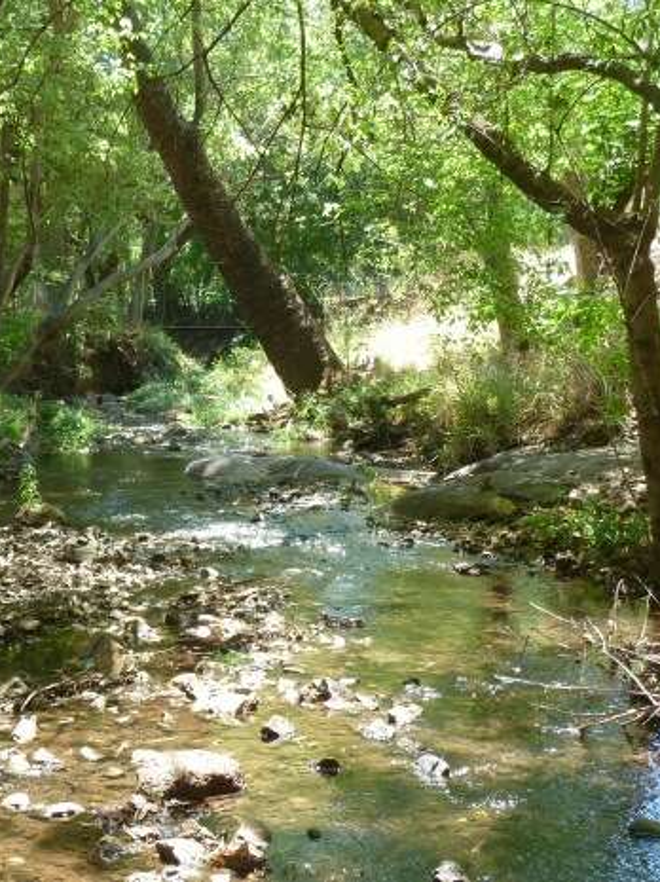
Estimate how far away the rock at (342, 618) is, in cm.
676.2
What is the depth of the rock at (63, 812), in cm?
409.8
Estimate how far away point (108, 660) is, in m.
5.836
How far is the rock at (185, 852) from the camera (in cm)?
373.0
